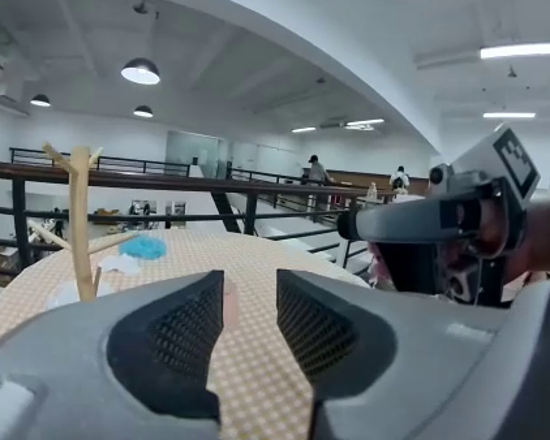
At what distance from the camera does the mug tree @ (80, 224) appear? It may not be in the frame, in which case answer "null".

I'd estimate 16cm.

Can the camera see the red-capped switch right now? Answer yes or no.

no

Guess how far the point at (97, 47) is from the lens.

I'd say 216cm.

